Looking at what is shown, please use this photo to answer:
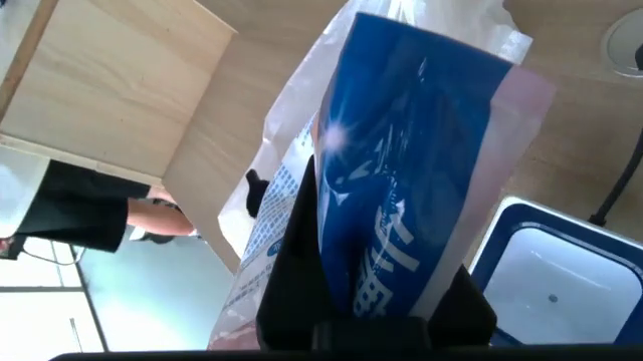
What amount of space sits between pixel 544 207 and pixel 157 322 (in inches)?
80.21

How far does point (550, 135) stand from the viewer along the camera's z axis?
26.5cm

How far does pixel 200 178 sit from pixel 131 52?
235mm

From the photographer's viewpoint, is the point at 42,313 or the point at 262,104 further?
the point at 42,313

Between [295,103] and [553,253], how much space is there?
300mm

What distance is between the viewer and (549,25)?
28.9 cm

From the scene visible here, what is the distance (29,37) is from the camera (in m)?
0.456

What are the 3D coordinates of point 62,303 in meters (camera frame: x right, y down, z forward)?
(-1.812, 0.874, 2.276)

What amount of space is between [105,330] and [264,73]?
2.310 metres

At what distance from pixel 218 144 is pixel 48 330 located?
7.887ft

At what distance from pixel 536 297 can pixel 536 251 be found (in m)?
0.027

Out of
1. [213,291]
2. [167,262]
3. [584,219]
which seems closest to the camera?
[584,219]

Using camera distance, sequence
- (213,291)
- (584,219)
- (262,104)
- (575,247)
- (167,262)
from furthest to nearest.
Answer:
(167,262), (213,291), (262,104), (584,219), (575,247)

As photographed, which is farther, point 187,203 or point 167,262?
point 167,262

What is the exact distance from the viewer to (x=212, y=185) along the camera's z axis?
1.766ft

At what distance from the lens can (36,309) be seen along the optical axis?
2144mm

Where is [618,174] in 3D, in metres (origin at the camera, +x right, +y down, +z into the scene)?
(0.212, -0.003, 0.232)

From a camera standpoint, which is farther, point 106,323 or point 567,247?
point 106,323

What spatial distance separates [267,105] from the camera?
0.503m

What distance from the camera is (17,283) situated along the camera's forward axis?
224.0 centimetres

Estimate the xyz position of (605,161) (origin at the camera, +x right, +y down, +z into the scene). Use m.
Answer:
(0.209, -0.013, 0.239)

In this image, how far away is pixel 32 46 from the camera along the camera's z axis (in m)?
0.461

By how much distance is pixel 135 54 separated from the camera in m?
0.541
